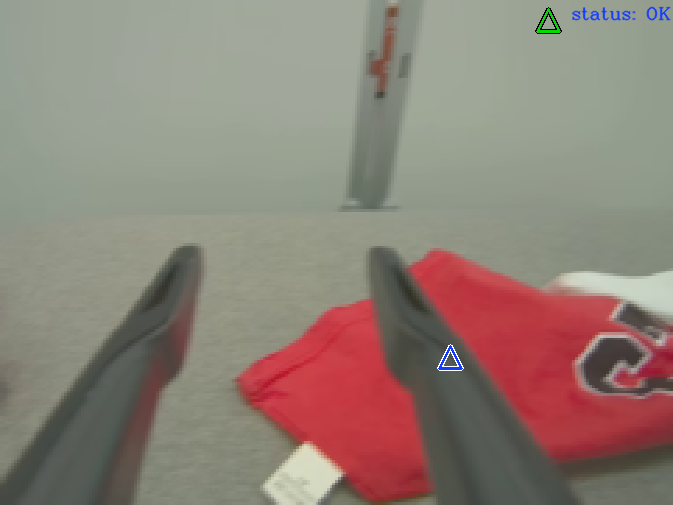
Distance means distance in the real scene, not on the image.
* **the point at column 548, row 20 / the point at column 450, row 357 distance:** 78.5 centimetres
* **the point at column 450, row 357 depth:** 7.8 centimetres
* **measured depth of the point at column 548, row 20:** 68.5 centimetres
